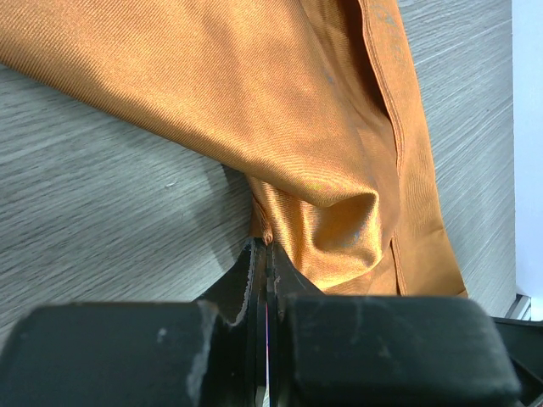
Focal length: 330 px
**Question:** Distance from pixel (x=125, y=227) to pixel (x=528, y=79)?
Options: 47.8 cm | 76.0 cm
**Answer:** 47.8 cm

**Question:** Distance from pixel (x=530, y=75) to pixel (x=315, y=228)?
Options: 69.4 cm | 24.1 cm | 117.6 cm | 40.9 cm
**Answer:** 40.9 cm

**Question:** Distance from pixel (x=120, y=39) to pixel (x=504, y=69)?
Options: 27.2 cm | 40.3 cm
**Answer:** 40.3 cm

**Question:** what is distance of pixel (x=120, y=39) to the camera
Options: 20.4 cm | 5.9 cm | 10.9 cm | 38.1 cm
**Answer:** 10.9 cm

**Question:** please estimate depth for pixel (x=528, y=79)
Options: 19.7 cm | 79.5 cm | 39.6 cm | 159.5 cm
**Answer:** 39.6 cm

